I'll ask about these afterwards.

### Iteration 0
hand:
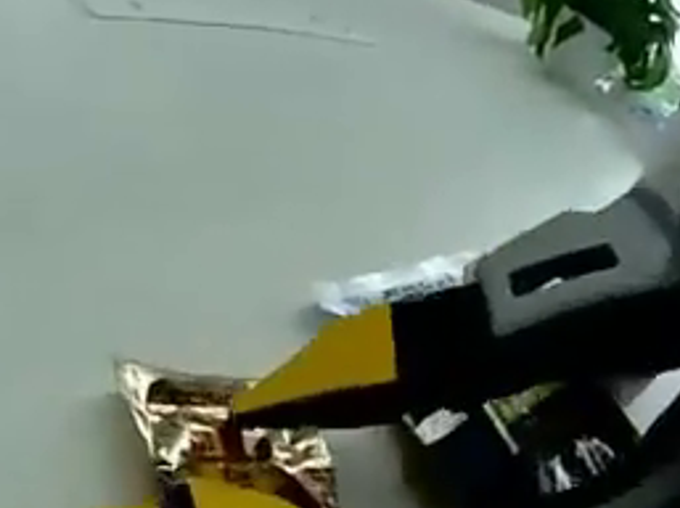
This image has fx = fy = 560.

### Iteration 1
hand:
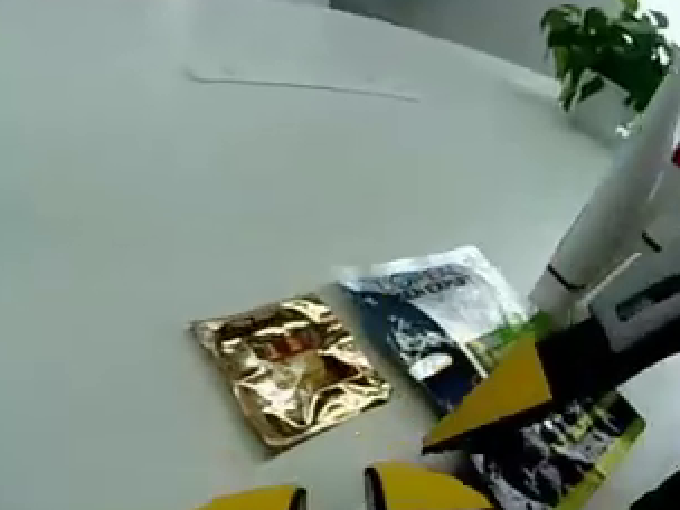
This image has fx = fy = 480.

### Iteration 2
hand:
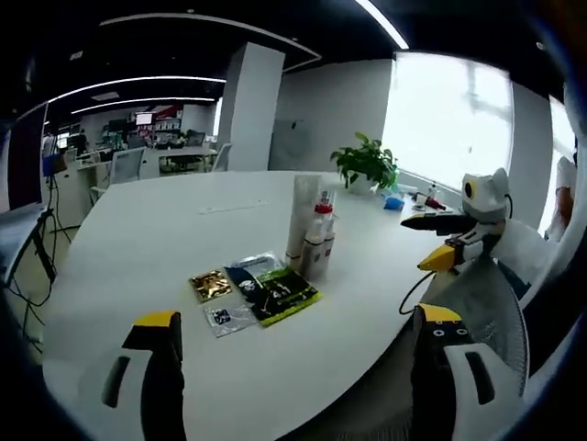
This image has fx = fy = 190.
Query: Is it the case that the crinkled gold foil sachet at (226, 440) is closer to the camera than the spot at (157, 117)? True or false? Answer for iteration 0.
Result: True
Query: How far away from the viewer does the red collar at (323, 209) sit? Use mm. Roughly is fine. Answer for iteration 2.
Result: Estimated at 359 mm.
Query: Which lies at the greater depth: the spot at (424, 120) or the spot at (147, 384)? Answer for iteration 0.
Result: The spot at (424, 120), I'd say.
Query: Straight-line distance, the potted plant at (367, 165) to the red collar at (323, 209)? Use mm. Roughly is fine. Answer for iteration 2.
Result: I get 753 mm.
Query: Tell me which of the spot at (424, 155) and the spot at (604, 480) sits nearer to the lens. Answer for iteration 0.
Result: The spot at (604, 480), I think.
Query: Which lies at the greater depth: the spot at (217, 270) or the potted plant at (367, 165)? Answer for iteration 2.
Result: The farther one is the potted plant at (367, 165).
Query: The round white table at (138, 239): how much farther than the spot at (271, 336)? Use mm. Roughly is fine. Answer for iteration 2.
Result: 129 mm behind.
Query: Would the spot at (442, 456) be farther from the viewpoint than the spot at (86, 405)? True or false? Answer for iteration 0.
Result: True
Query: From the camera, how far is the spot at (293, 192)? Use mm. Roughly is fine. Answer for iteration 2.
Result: Looks like 315 mm.
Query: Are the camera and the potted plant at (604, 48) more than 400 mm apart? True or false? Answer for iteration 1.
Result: True
